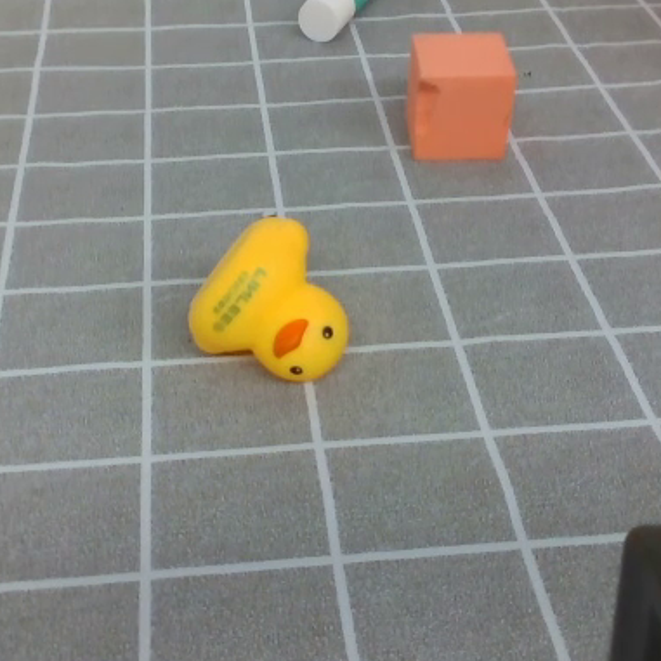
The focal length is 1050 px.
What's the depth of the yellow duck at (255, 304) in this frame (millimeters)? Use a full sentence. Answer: The yellow duck at (255, 304) appears at a camera distance of 303 mm.
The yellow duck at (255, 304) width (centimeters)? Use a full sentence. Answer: The span of the yellow duck at (255, 304) from edge to edge is 4.3 cm.
